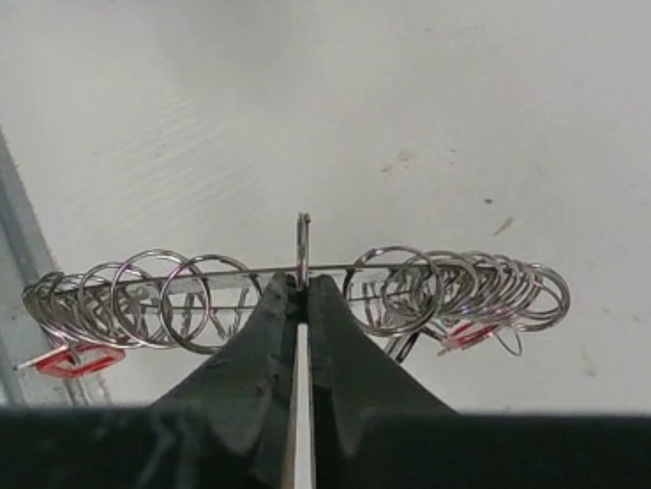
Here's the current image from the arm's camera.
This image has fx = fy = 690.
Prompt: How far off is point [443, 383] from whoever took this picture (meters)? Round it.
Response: 0.37 m

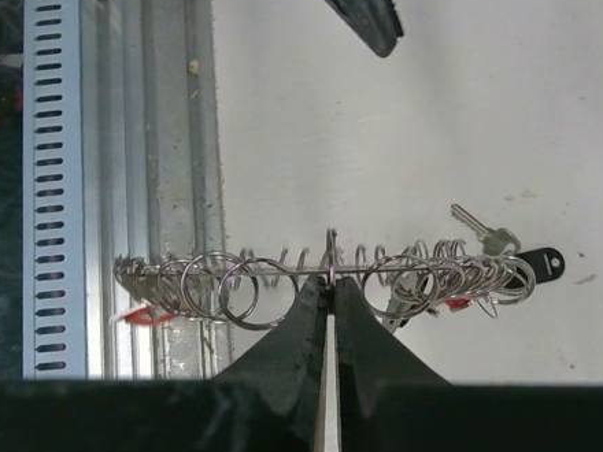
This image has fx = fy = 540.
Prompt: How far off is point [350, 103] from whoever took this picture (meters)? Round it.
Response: 0.36 m

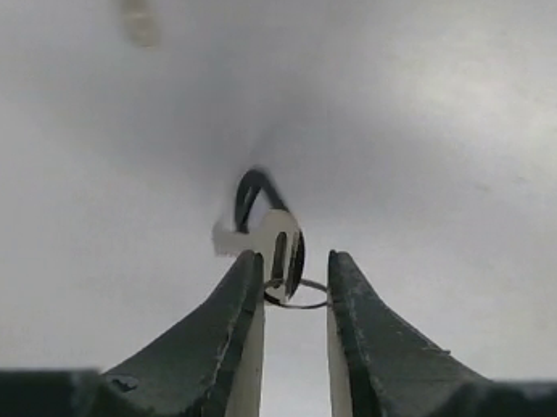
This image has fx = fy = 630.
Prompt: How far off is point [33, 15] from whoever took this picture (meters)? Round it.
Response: 0.18 m

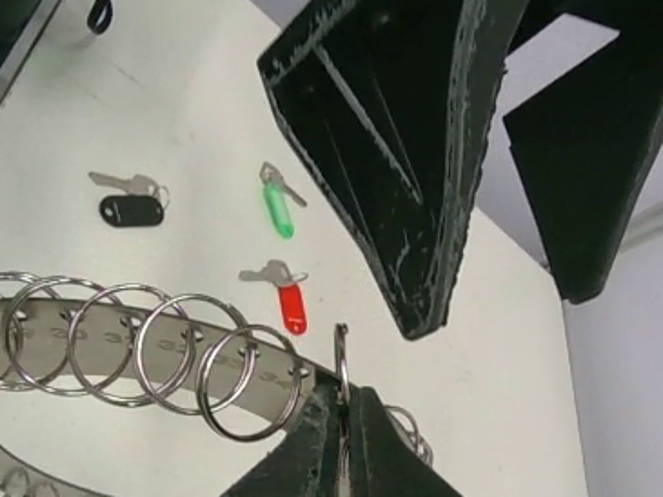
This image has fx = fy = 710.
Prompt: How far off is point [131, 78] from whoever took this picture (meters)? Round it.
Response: 0.54 m

